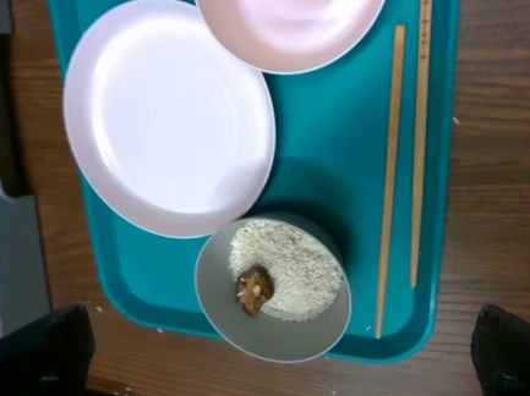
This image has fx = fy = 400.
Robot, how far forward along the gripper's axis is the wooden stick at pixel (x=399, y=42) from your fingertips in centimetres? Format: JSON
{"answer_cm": 20.1}

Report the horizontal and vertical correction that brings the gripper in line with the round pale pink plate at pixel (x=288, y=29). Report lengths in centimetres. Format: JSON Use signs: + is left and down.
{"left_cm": -0.4, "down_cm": -5.1}

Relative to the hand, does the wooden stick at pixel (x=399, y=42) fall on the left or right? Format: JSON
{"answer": "right"}

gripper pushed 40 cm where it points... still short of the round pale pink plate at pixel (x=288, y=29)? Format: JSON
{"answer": false}

